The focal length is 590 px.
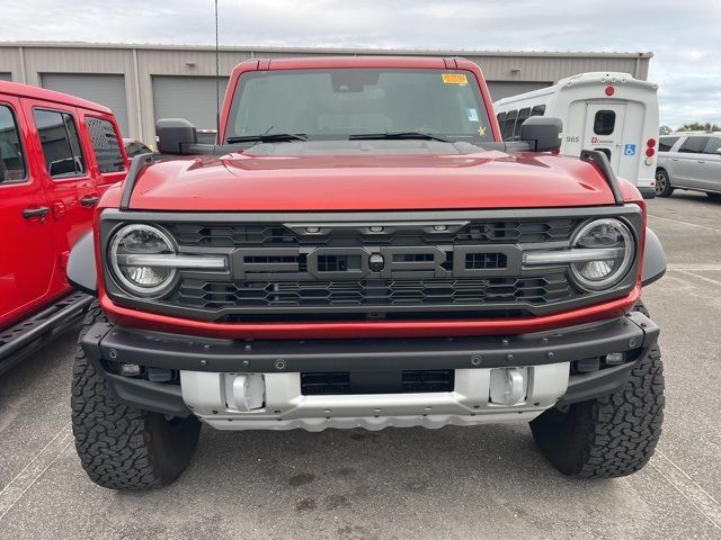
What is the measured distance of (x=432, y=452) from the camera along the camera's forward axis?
2.91m

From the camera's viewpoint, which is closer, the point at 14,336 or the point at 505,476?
the point at 505,476

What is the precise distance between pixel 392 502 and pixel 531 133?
6.67ft

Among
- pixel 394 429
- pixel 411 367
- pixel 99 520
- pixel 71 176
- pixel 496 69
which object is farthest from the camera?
pixel 496 69

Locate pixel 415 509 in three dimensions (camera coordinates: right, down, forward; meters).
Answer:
(0.23, 1.01, 2.47)

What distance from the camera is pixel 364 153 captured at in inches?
104

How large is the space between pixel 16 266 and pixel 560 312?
3128mm

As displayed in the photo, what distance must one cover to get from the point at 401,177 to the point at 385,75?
5.88ft

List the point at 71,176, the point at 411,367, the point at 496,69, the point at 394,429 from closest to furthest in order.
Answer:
the point at 411,367, the point at 394,429, the point at 71,176, the point at 496,69

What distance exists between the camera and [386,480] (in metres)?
2.67

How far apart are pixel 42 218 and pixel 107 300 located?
2147mm

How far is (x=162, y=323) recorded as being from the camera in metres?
1.99

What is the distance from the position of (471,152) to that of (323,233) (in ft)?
3.98

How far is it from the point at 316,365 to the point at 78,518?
1313mm

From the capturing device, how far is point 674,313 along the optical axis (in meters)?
5.46

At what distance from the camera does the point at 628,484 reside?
264 cm

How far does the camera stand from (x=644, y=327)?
211cm

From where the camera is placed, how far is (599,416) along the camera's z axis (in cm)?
238

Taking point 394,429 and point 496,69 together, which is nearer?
point 394,429

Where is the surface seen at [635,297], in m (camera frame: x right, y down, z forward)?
(0.98, 0.10, 2.09)

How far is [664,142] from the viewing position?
15.3 meters

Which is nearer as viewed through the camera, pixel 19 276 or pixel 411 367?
pixel 411 367

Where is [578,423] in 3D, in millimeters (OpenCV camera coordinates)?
(936, 660, 2514)
